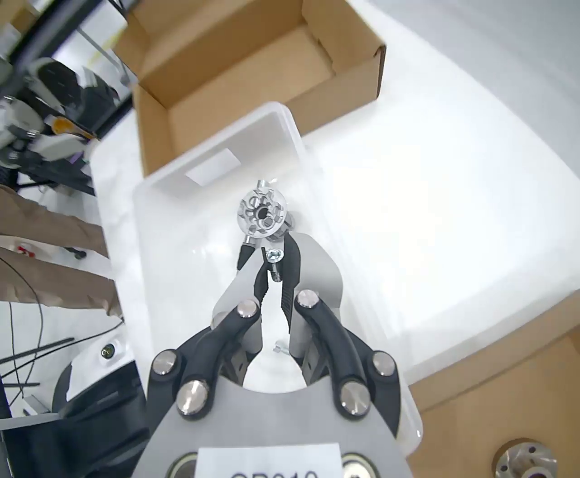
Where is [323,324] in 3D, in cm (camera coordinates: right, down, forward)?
(1.4, 3.1, 7.6)

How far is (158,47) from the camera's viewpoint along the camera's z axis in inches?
15.09

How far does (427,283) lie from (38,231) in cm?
109.9

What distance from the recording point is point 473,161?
0.227 meters

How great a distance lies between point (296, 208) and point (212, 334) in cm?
22.7

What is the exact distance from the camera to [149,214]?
0.860ft

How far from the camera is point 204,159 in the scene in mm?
248

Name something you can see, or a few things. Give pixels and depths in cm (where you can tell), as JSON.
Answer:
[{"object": "screw", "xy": [279, 347], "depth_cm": 25.7}, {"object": "clear bin", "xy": [272, 111]}, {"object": "small bolt", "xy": [274, 256], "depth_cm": 12.2}]

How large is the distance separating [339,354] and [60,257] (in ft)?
5.899

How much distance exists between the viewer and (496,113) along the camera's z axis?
0.227 metres

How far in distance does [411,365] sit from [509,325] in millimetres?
100

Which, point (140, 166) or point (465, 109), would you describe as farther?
point (140, 166)

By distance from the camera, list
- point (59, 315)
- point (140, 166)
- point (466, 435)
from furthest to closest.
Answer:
1. point (59, 315)
2. point (140, 166)
3. point (466, 435)

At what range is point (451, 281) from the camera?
216 millimetres

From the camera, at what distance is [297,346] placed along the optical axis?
8.8 centimetres

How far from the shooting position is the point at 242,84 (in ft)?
1.205

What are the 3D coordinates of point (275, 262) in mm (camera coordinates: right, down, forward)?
(-4, 15, 119)

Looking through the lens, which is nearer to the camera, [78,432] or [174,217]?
[174,217]
